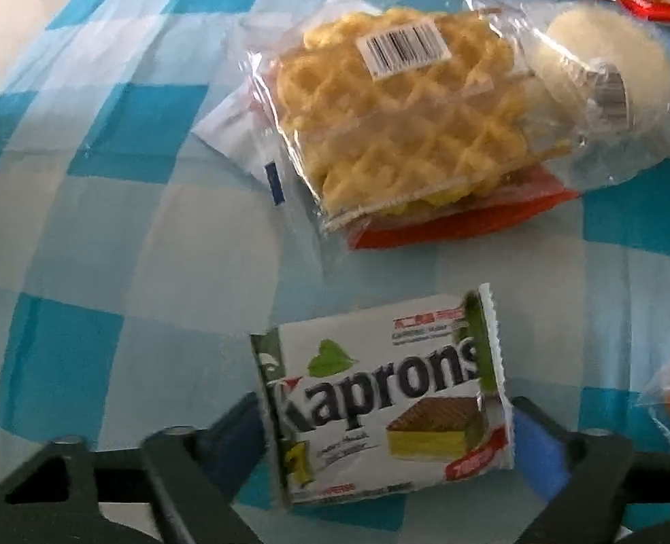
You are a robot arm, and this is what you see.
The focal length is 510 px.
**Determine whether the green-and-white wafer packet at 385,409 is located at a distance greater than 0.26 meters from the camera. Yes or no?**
No.

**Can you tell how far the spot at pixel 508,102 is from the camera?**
0.145 meters.

